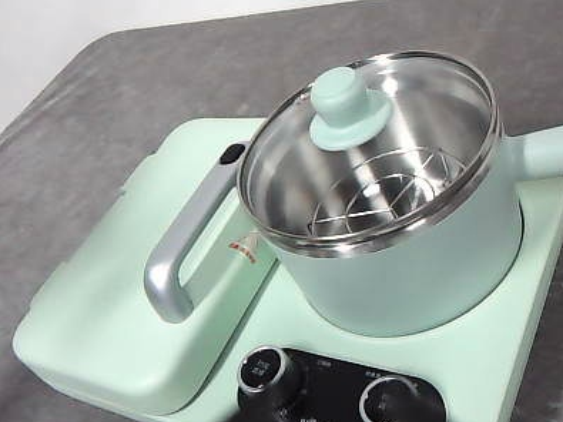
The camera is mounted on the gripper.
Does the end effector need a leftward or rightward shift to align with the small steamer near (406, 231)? Confirmed: right.
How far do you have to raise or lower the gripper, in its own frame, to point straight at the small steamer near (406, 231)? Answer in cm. It's 3.7 centimetres down in the gripper's frame.
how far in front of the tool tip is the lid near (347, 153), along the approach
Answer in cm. It's 26.4 centimetres.
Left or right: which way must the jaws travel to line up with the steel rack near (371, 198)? From what I can see, right.
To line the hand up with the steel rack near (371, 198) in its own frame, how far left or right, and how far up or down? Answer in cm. The gripper should go 2.4 centimetres right and 3.5 centimetres down.
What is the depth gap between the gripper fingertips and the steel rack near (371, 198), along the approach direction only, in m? Something like 0.247 metres.
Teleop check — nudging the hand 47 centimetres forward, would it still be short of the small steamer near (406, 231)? No.
